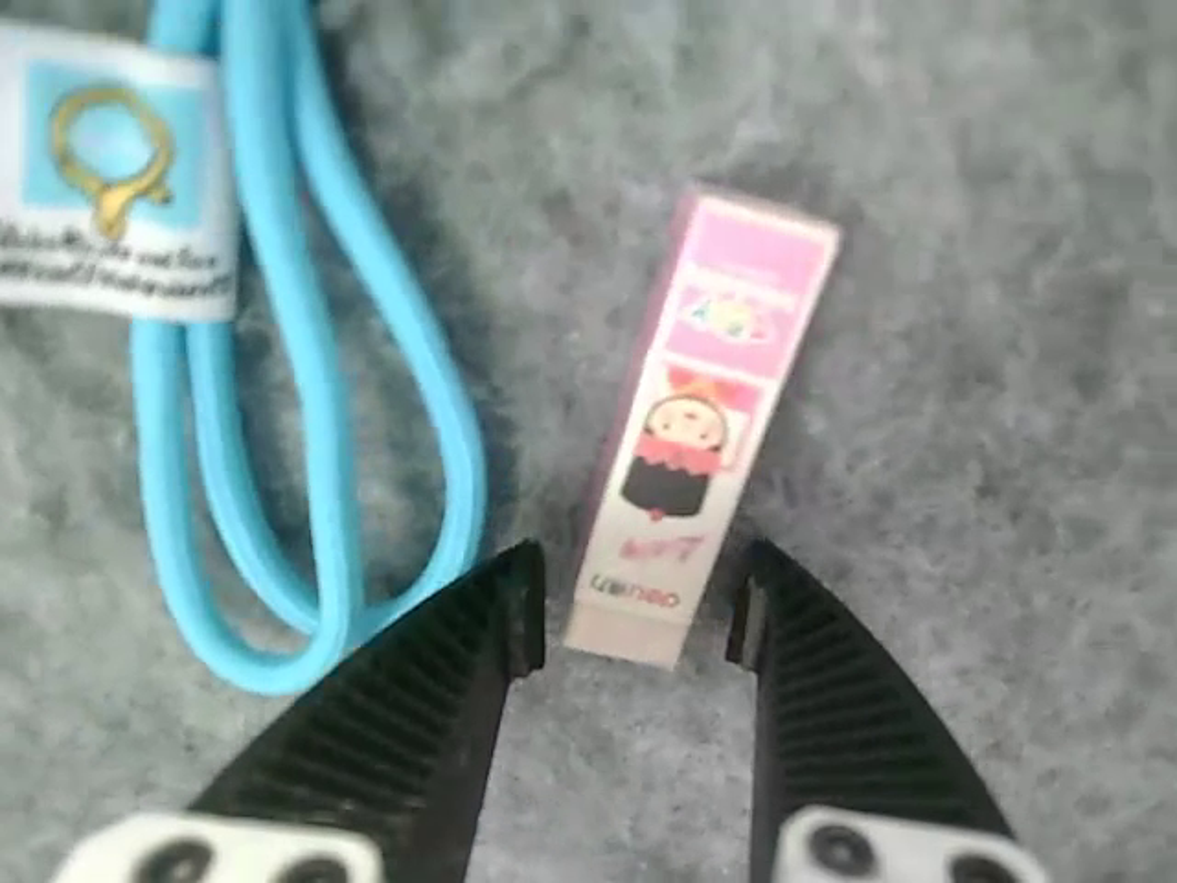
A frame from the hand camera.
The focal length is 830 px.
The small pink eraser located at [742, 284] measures 22 mm across.
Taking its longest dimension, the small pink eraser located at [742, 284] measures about 80 mm.
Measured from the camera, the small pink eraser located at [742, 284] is 120 mm away.
